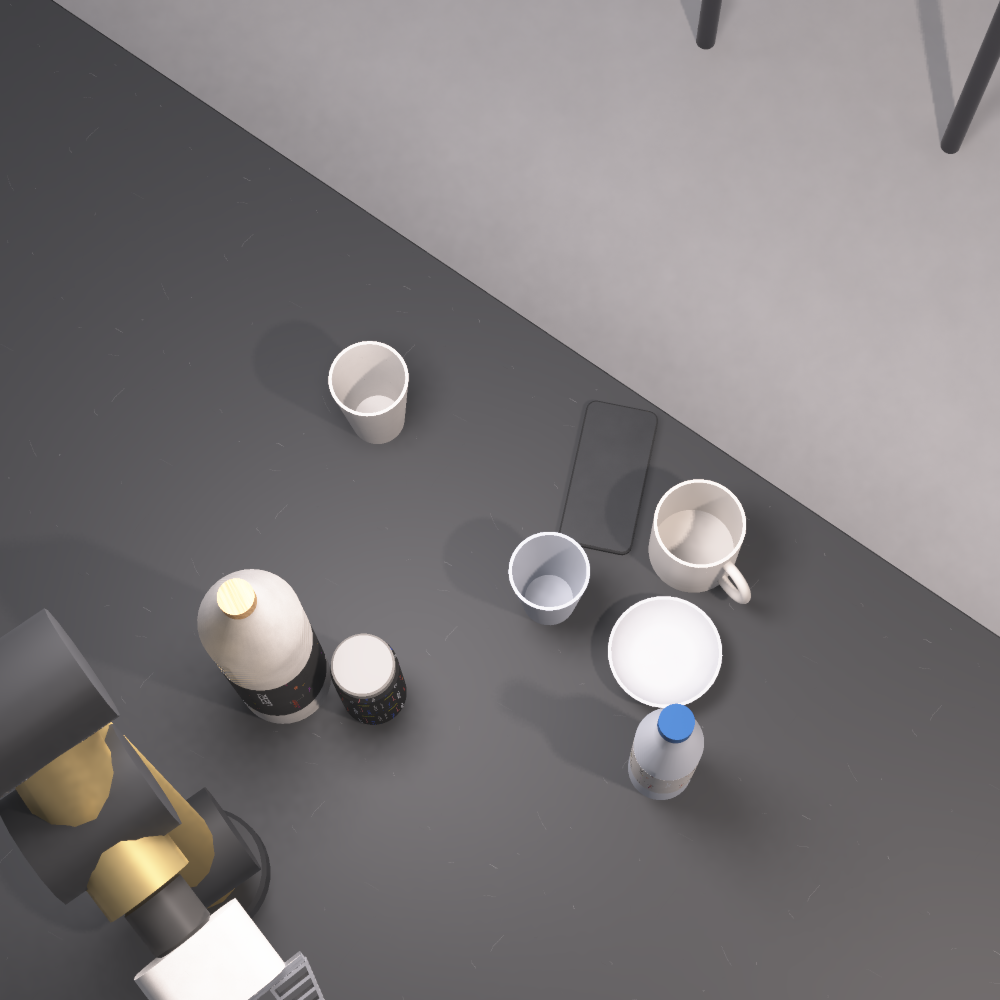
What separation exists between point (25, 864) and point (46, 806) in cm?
51.7

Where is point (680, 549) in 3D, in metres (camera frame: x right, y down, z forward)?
(0.174, 0.048, 1.868)

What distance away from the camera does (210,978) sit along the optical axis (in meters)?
1.346

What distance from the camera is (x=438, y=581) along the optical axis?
1.868 meters

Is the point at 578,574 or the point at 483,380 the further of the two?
the point at 483,380

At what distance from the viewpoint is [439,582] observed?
1868mm

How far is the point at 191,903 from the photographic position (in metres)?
1.362

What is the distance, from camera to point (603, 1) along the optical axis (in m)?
2.823

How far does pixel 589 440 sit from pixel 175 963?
74.1cm

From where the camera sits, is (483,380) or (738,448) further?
(738,448)

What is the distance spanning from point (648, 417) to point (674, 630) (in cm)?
21.4

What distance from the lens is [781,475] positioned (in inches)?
102.52

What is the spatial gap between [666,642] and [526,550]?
6.67 inches

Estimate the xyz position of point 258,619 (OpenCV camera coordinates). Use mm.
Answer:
(-195, 97, 1571)

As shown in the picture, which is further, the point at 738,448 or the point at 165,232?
the point at 738,448

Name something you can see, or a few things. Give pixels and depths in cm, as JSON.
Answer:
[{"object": "bowl", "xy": [665, 651], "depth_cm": 183.9}, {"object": "bottle", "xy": [264, 645], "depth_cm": 159.1}]

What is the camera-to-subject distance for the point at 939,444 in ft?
8.571

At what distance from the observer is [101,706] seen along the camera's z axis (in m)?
1.267
